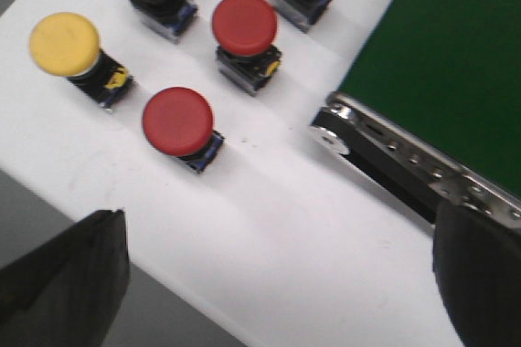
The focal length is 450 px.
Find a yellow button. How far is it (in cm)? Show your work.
Position in the image: (65, 47)
Opposite edges: (64, 13), (64, 76)
Size in the image = 76 - 13 = 63 px
Actual size: about 3.6 cm
Distance = focal length * actual size / size in the image = 450 * 3.6 / 63 = 25.7 cm
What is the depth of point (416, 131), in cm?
24.8
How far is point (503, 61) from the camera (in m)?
0.261
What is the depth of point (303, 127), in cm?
31.9
